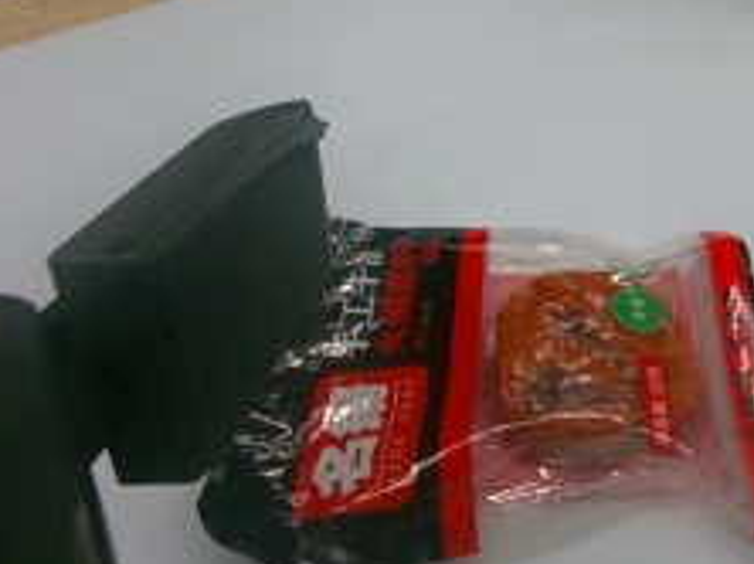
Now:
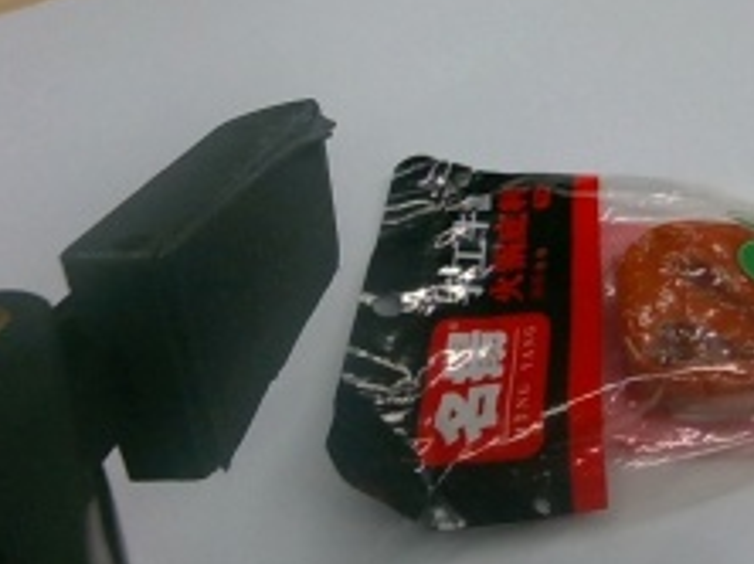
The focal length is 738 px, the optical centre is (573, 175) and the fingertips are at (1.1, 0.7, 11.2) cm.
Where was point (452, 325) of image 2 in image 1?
[336, 380]
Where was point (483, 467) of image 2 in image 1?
[356, 518]
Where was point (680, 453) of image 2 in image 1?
[550, 496]
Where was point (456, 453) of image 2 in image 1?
[331, 506]
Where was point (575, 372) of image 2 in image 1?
[448, 422]
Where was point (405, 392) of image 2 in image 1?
[286, 447]
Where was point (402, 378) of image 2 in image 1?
[283, 434]
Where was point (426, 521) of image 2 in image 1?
out of view
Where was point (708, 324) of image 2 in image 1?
[578, 371]
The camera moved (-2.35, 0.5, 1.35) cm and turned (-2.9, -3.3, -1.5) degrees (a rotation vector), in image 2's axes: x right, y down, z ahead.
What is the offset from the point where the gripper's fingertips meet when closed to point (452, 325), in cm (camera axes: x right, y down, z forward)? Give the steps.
In image 1: (336, 380)
Lens distortion: small
With the camera's turn undone = (336, 380) rotated by (2.9, 3.3, 1.5) degrees = (380, 332)
Shift in x = 380 - 452 = -72 px
Pixels from centre = 380 - 573 = -193 px
Depth = (focal length × move right - pixels from centre × move ahead) / shift = (738 × (-2.35) - (-193) × 1.35) / (-72) = (-1734.3 - (-260.55)) / (-72) = -1473.75 / (-72) = 20.5 cm
Right of the camera = (x - centre x) × depth / focal length = (452 - 573) × 20.5 / 738 = -3.4 cm
Down from the camera = (y - centre y) × depth / focal length = (325 - 175) × 20.5 / 738 = 4.2 cm
From the fingertips = (right, down, depth) - fingertips = (-3.4, 4.2, 20.5) - (1.1, 0.7, 11.2) = (-4.5, 3.5, 9.3) cm
Would the fingertips close on that exact spot? no
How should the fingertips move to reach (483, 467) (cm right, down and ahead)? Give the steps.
In image 1: (356, 518)
Lens distortion: small
With the camera's turn undone = (356, 518) rotated by (2.9, 3.3, 1.5) degrees = (398, 464)
Shift in x = 398 - 483 = -85 px
Pixels from centre = 398 - 573 = -175 px
Depth = (focal length × move right - pixels from centre × move ahead) / shift = (738 × (-2.35) - (-175) × 1.35) / (-85) = (-1734.3 - (-236.25)) / (-85) = -1498.05 / (-85) = 17.6 cm
Right of the camera = (x - centre x) × depth / focal length = (483 - 573) × 17.6 / 738 = -2.1 cm
Down from the camera = (y - centre y) × depth / focal length = (467 - 175) × 17.6 / 738 = 7.0 cm
From the fingertips = (right, down, depth) - fingertips = (-2.1, 7.0, 17.6) - (1.1, 0.7, 11.2) = (-3.2, 6.3, 6.4) cm
Would the fingertips close on that exact spot? no
